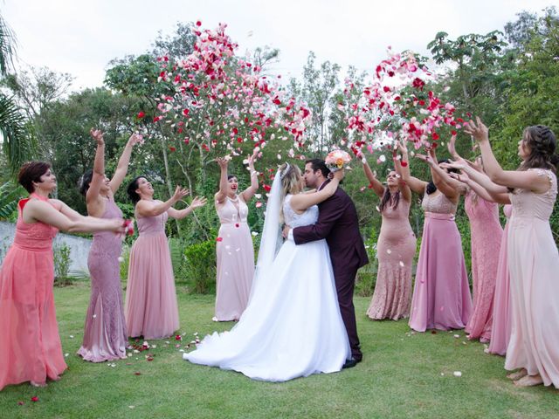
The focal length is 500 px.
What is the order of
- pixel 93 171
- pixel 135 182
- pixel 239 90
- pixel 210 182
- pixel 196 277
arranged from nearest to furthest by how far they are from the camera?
pixel 93 171 → pixel 135 182 → pixel 239 90 → pixel 196 277 → pixel 210 182

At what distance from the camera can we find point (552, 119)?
37.4ft

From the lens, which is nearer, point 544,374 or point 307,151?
point 544,374

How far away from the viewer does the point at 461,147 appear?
2197 cm

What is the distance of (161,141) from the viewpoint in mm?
22328

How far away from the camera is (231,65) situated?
14562 millimetres

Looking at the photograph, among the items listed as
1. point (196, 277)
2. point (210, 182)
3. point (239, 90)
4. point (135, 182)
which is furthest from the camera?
point (210, 182)

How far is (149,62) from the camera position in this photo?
47.1 ft

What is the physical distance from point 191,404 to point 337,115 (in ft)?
58.8

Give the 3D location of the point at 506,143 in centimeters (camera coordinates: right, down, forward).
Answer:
(578, -168, 1273)

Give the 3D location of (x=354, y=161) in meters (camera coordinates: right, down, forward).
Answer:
(3.76, -2.40, 25.14)

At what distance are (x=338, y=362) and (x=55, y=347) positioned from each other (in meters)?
3.03

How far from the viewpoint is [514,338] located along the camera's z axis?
15.7 feet

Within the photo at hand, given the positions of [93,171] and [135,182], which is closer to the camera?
[93,171]

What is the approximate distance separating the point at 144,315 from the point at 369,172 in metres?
3.77

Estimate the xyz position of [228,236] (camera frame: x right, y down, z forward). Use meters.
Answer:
(-0.86, 0.45, 8.37)

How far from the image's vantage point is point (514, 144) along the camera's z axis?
12102mm

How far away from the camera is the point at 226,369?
212 inches

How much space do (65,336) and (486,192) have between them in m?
6.02

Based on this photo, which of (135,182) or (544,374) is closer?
(544,374)

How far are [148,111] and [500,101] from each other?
15.3 metres

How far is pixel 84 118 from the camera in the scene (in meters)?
30.1

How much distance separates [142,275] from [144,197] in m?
1.08
